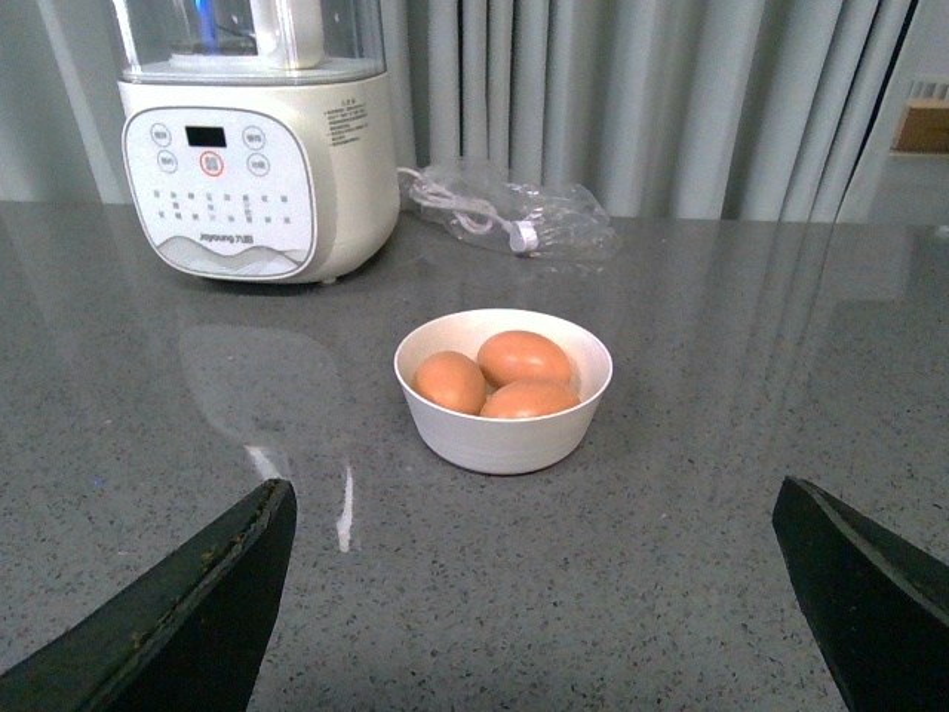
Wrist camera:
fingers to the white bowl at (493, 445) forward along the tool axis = 15.4 cm
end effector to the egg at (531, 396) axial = 17.3 cm
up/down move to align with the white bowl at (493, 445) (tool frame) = down: 11.0 cm
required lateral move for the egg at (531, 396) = right
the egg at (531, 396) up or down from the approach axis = down
